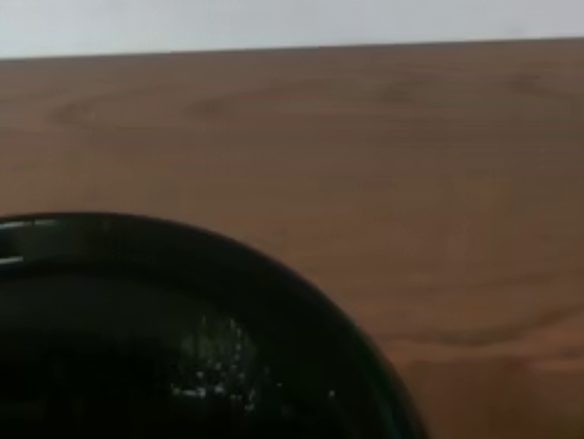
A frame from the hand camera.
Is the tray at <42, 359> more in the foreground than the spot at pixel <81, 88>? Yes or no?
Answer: Yes.
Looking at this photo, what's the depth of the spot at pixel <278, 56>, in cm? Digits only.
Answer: 64.3
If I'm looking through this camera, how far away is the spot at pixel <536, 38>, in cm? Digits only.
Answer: 61.7
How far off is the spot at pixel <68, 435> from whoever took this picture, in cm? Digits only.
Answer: 32.1
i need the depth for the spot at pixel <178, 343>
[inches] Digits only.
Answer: 13.3
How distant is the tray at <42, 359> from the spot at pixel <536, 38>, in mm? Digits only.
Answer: 471
